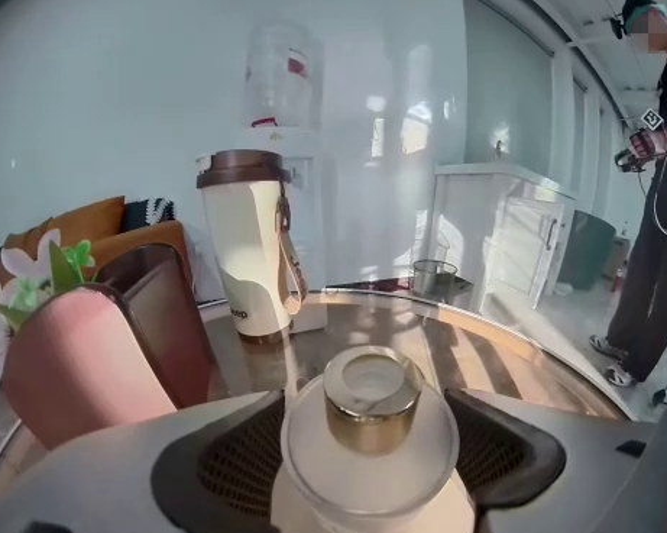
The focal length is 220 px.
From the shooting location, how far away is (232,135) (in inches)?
36.93

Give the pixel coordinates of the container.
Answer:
(372,469)

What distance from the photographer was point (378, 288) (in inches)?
53.82

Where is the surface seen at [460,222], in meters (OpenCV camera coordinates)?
(0.686, -0.255, 1.063)

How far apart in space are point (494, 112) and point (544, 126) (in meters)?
0.923

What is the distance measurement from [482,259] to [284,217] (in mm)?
1069

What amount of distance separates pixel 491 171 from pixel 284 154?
88.4cm

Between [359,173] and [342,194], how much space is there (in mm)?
149

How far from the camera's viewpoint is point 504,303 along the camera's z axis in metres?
1.139

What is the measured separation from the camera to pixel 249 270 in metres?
0.200

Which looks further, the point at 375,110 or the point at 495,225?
the point at 375,110

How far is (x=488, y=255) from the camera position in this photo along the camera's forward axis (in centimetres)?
89.0

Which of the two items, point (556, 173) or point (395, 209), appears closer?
point (395, 209)

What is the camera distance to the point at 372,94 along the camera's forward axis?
1001 millimetres

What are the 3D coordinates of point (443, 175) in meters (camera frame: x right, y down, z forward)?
(0.624, -0.543, 1.135)

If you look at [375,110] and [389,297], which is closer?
[389,297]

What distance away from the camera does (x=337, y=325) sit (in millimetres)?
288

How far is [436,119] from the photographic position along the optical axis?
110.0cm
